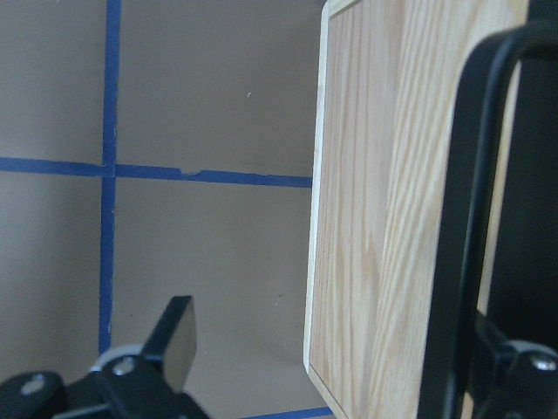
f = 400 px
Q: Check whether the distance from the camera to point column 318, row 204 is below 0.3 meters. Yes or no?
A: no
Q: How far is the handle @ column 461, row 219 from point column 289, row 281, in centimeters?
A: about 28.0 centimeters
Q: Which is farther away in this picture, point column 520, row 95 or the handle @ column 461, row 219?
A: point column 520, row 95
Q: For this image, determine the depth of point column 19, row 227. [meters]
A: about 0.316 meters
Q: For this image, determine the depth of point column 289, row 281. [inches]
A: about 15.2 inches
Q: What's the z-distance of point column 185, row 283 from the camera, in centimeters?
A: about 35.8 centimeters
